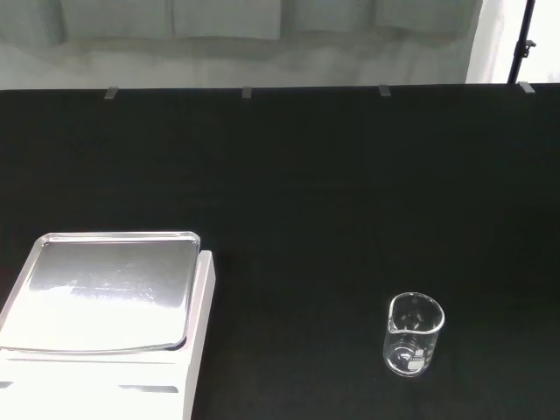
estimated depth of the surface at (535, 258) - 0.706 m
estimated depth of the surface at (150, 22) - 1.045 m
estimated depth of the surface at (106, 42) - 1.070 m
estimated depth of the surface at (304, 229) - 0.744 m
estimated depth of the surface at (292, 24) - 1.044 m
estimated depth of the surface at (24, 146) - 0.895 m
